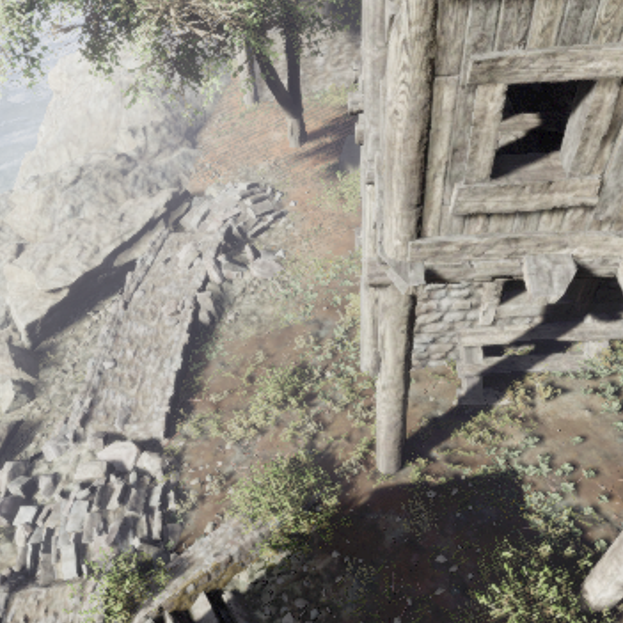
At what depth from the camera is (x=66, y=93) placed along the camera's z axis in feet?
88.8

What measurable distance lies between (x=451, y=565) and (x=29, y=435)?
9.34 metres

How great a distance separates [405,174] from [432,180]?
289 mm

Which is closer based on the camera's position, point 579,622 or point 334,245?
point 579,622

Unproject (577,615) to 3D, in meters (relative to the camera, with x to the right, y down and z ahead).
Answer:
(3.37, 3.82, 6.52)

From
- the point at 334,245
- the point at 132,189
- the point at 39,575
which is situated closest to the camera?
the point at 39,575

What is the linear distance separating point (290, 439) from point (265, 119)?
15703 mm

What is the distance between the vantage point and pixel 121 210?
17.9 m

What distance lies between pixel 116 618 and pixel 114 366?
5.59 m

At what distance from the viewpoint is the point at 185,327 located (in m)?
13.0

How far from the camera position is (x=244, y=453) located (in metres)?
10.3

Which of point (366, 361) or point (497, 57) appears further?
point (366, 361)

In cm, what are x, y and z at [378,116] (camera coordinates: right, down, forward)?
(86, -235, 748)

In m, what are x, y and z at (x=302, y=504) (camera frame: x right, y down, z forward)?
(-0.13, 3.10, 8.69)

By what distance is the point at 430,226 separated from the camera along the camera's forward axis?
6008mm

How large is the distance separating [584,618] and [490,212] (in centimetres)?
471

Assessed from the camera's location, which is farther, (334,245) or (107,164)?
(107,164)

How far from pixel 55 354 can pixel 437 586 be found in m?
10.9

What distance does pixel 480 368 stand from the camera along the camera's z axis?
958 cm

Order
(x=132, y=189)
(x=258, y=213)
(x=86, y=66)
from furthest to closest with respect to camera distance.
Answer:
(x=86, y=66) > (x=132, y=189) > (x=258, y=213)

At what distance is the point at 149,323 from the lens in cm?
1335

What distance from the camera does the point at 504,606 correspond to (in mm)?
6469

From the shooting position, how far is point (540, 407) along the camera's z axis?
360 inches
